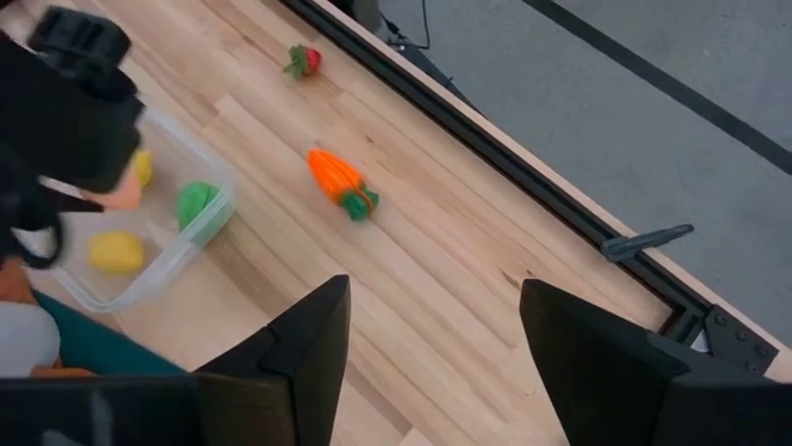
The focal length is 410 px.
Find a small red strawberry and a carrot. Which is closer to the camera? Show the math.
Small red strawberry: at (306, 57), depth ≈ 45.6 cm
Carrot: at (339, 180), depth ≈ 40.4 cm
Comparison: 40.4 < 45.6
Answer: carrot
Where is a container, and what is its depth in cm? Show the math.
Location: (186, 160)
Edges: (78, 301), (204, 144)
Apparent size = sqrt((204 - 78)^2 + (301 - 144)^2) = 201 px
True size ≈ 20.2 cm
Depth = focal length * true size / apparent size = 410 * 20.2 / 201 = 41.2 cm
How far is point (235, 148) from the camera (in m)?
0.457
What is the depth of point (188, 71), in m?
0.490
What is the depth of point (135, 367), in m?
0.390
